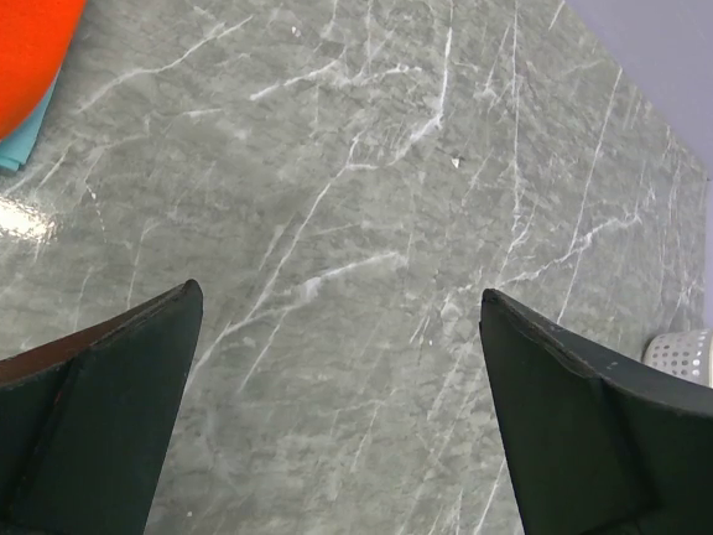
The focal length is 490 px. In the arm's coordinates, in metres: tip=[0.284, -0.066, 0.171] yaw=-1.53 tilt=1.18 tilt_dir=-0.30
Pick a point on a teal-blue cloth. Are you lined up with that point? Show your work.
Teal-blue cloth: pixel (9, 154)
Spot straight below the gripper: (172, 309)
Gap right in the picture ~ -0.085 m
Gap up in the picture ~ 0.068 m
Picture right, in the arm's axes = (cos(yaw), sin(yaw)) = (cos(-1.53), sin(-1.53)) = (0.041, -0.999)
Picture up, in the arm's axes = (-sin(yaw), cos(yaw)) = (0.999, 0.041)
Move = gap right * picture right + gap up * picture up = -0.085 * (0.041, -0.999) + 0.068 * (0.999, 0.041) = (0.064, 0.088) m
Goal = tip + move = (0.284, -0.066) + (0.064, 0.088) = (0.348, 0.022) m
Length of the move = sqrt(0.064**2 + 0.088**2) = 0.109 m
Lined up (within 0.02 m)? 0.109 >= 0.02, so no
